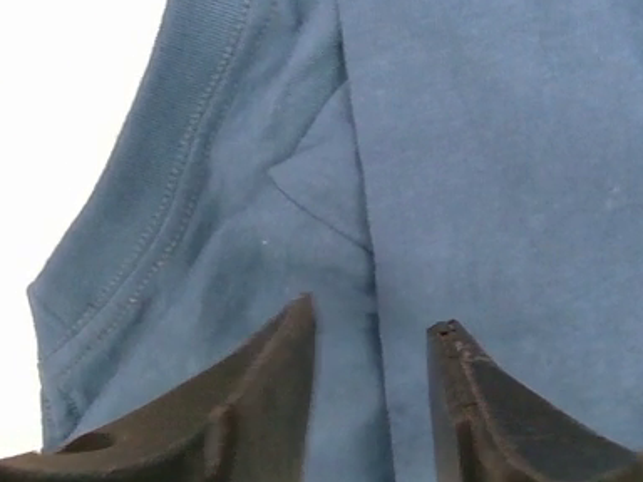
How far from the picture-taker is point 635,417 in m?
0.189

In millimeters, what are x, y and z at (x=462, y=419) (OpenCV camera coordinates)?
(19, 24, 86)

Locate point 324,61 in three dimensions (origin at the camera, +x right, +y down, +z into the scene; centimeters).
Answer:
(0.1, -4.7, 17.4)

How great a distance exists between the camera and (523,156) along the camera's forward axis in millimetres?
175

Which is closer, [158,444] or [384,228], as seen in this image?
[158,444]

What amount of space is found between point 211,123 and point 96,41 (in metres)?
0.039

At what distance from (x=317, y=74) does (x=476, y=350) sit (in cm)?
9.2

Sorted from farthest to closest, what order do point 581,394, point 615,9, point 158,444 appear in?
point 581,394 > point 615,9 > point 158,444

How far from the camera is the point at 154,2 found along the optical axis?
0.183 meters

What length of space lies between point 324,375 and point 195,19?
10.2cm

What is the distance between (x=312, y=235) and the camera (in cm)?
18.1

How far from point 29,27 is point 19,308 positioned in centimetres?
8.0

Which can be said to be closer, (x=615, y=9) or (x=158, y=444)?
(x=158, y=444)

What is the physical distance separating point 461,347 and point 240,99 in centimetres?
9.7

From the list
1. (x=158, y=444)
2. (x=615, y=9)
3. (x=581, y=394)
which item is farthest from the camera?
(x=581, y=394)

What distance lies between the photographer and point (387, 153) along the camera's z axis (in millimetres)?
175

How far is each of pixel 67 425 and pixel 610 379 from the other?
162mm

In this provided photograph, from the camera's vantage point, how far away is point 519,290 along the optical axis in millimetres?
181

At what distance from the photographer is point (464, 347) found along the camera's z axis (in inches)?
4.60

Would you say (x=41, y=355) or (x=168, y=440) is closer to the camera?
(x=168, y=440)

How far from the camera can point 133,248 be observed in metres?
0.186

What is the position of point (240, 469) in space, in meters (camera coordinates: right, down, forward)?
(-0.010, 0.030, 0.086)

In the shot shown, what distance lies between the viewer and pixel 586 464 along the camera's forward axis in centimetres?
6.5
